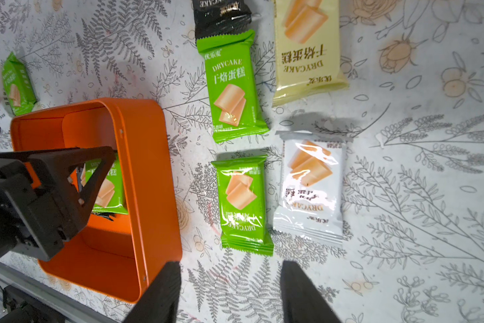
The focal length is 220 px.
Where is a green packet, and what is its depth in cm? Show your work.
Position in the image: (242, 202)
Endpoints: (238, 158), (246, 251)
Apparent span = sqrt((246 - 238)**2 + (251 - 158)**2) = 93 px
Real span ~ 8.0 cm
Depth = focal length * real span / apparent span = 220 * 8.0 / 93 = 18.9 cm
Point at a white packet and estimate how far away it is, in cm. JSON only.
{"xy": [311, 185], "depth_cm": 16.8}
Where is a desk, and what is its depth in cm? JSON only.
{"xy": [430, 154], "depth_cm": 14.7}
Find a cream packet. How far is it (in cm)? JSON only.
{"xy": [306, 38], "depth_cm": 15.5}
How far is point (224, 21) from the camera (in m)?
0.18
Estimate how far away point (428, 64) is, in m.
0.14
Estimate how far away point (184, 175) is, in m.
0.24
